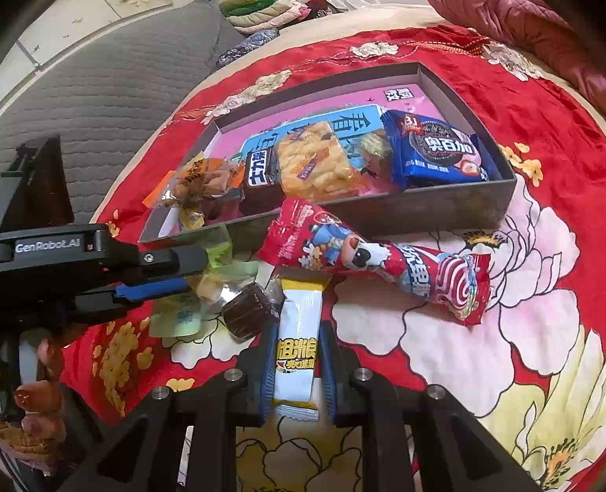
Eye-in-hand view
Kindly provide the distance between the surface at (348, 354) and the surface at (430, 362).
4.1 cm
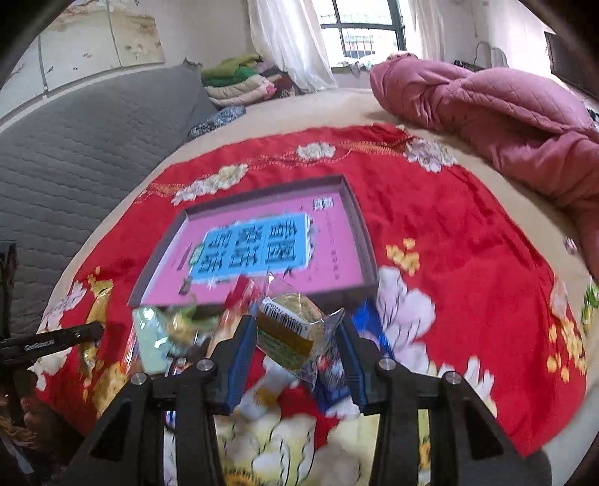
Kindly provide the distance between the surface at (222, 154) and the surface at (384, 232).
55.0 cm
